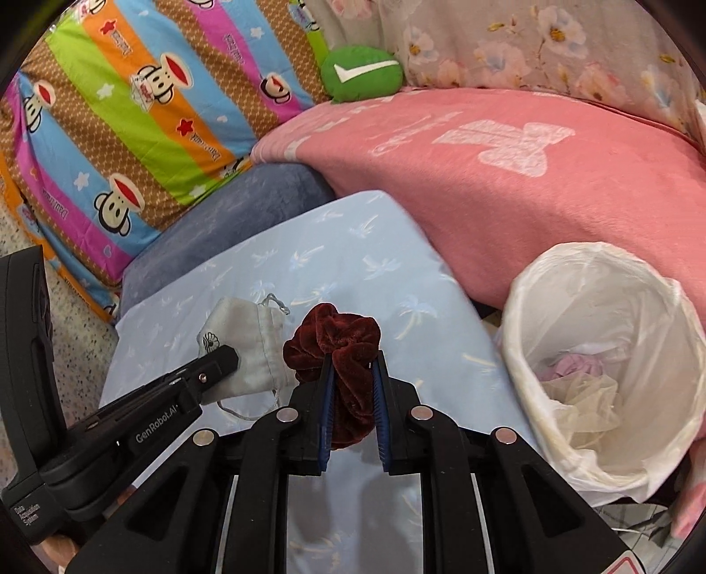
the green plush depth from viewpoint ... 85.5 centimetres
the point at (413, 518) z distance from camera ... 14.3 centimetres
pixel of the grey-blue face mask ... not in the image
pixel of the white bag ... (521, 318)
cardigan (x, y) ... cardigan not visible
camera-to-point at (388, 279) distance ... 30.1 centimetres
pink blanket visible ... yes
range to the dark red velvet scrunchie ... 12.3 centimetres
